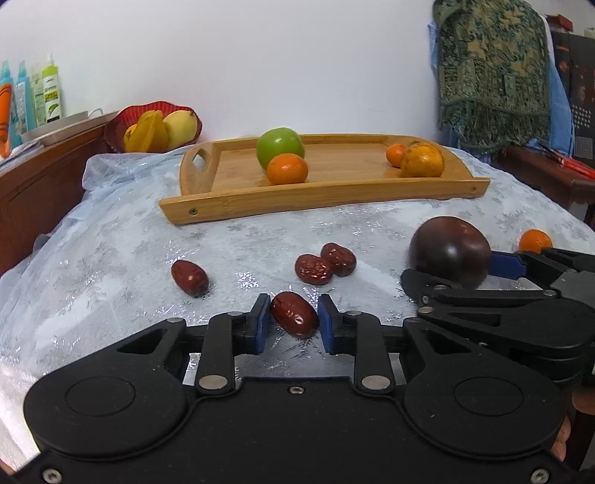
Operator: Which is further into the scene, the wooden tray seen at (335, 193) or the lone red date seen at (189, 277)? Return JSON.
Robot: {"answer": "wooden tray"}
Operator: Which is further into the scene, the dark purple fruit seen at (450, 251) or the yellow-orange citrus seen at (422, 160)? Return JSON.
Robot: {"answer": "yellow-orange citrus"}
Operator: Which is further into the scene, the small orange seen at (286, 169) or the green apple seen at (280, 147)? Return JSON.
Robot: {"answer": "green apple"}
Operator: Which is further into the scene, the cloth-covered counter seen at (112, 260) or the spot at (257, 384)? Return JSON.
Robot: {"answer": "cloth-covered counter seen at (112, 260)"}
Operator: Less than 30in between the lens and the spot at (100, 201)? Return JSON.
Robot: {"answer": true}
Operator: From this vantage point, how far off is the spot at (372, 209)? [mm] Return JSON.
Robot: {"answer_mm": 265}
